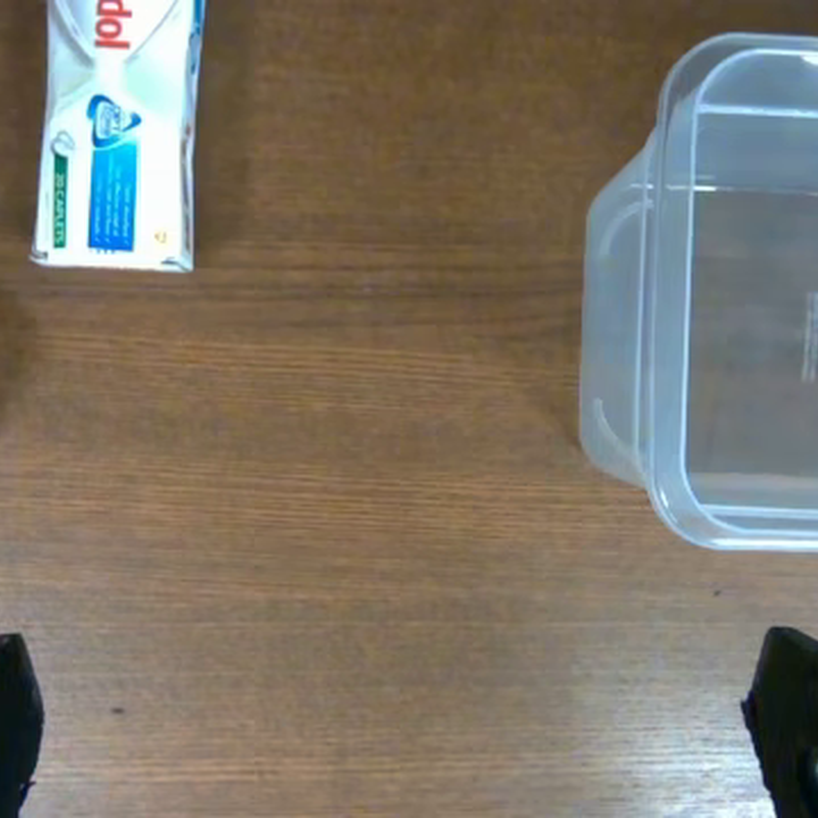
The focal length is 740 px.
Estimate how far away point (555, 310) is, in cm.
28.7
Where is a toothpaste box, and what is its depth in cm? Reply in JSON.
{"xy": [114, 201], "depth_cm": 24.0}
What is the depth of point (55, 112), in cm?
24.0
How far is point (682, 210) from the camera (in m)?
0.190
